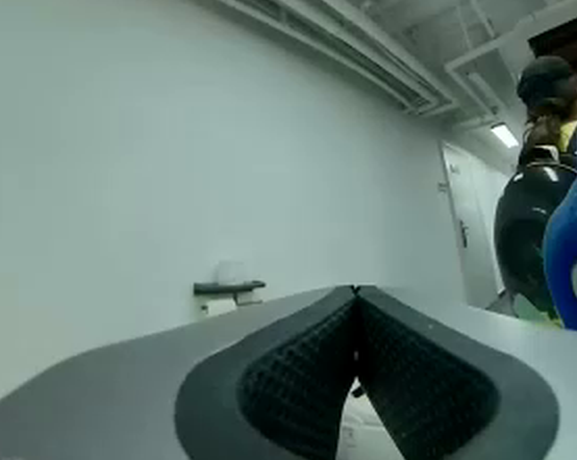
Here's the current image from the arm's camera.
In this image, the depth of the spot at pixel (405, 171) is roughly 2.83 m.
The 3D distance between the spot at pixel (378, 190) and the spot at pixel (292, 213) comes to 0.96 m.
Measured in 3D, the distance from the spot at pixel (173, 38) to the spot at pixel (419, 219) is 2.53 m.
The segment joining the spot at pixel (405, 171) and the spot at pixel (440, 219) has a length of 0.77 m.
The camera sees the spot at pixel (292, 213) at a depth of 1.84 m.
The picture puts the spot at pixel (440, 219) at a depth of 3.16 m.
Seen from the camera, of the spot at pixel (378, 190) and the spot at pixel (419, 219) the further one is the spot at pixel (419, 219).
